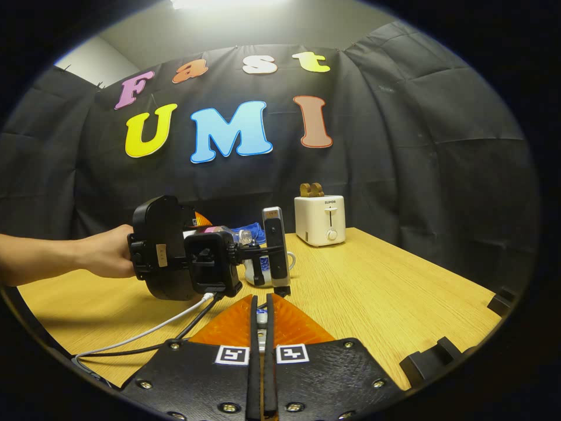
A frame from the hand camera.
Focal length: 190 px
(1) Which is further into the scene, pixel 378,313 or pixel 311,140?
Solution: pixel 311,140
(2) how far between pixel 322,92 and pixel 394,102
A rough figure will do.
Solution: 15 inches
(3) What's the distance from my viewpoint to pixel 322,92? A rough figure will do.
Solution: 30 inches
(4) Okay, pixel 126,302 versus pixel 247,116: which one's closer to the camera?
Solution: pixel 126,302
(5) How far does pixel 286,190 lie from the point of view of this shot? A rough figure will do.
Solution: 31 inches
